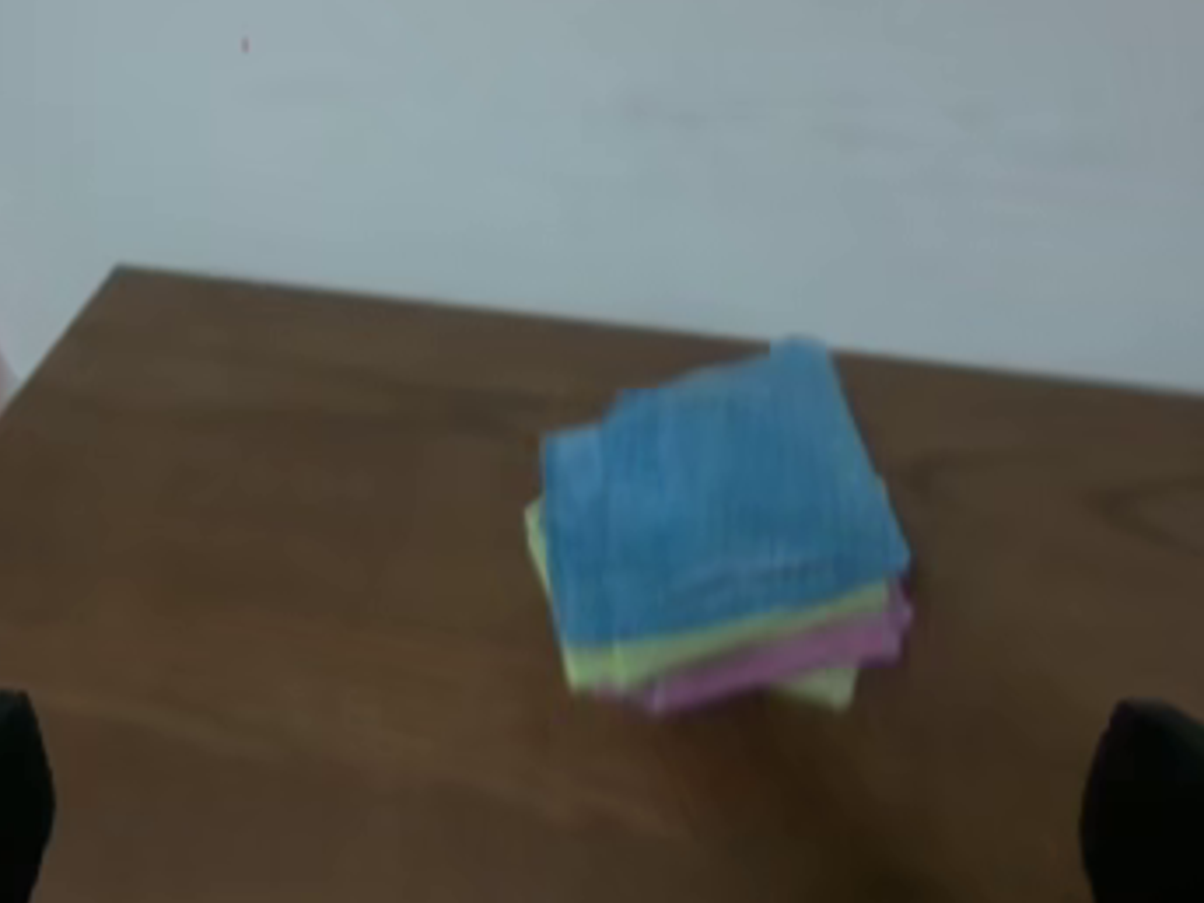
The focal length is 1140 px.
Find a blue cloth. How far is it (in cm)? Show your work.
Pixel: (722, 519)
Edges: (551, 554), (864, 452)
Span in the image = √((864 - 551)² + (554 - 452)²) = 329 px
Real span ≈ 15.7 cm
Distance from the camera = focal length × real span / span in the image = 1140 × 15.7 / 329 = 54.4 cm
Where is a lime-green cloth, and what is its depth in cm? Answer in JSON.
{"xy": [610, 666], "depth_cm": 54.3}
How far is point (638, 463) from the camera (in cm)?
55.8
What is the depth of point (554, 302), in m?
0.839
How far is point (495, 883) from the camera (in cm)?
53.8
